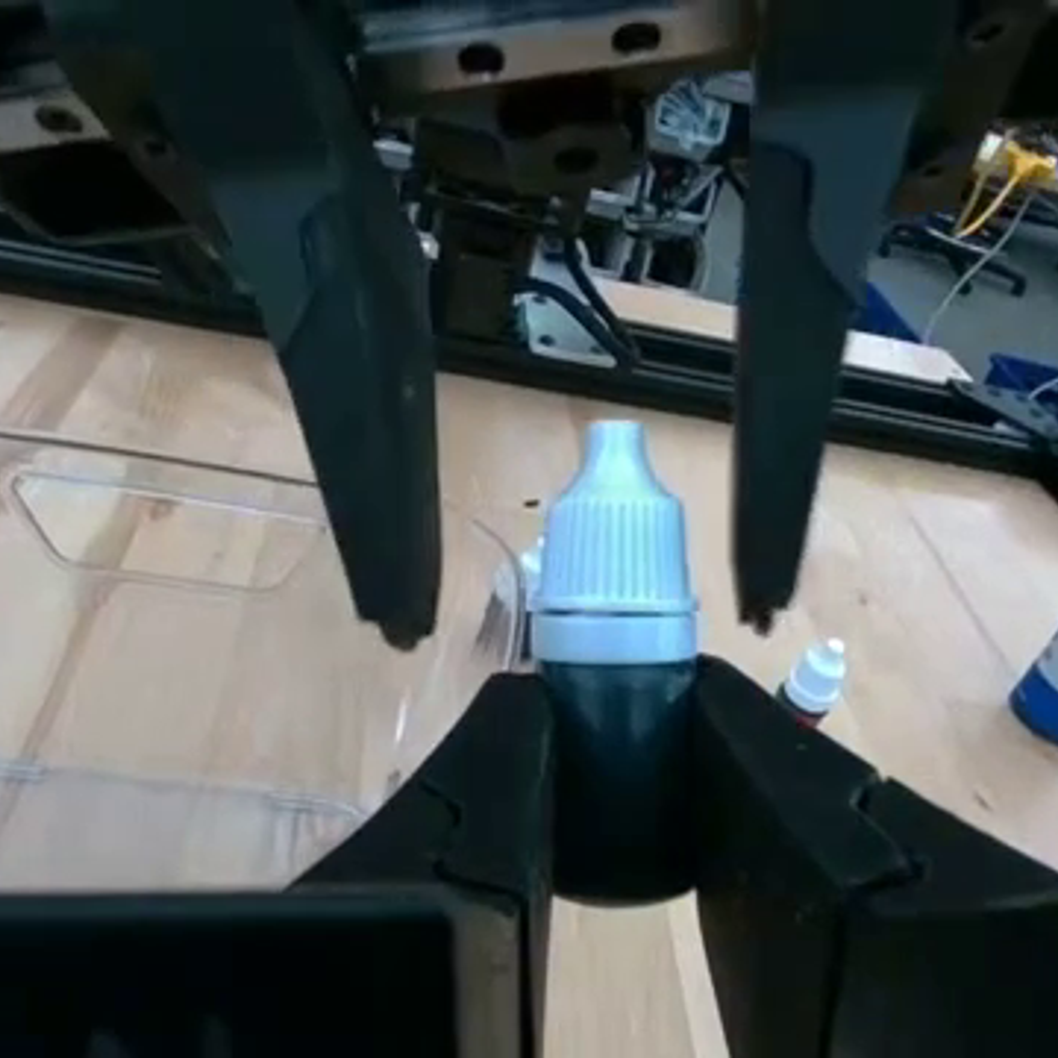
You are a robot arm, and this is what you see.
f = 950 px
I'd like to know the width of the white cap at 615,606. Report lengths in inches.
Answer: Close to 0.6 inches.
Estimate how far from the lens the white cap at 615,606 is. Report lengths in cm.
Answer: About 9.9 centimetres from the camera.
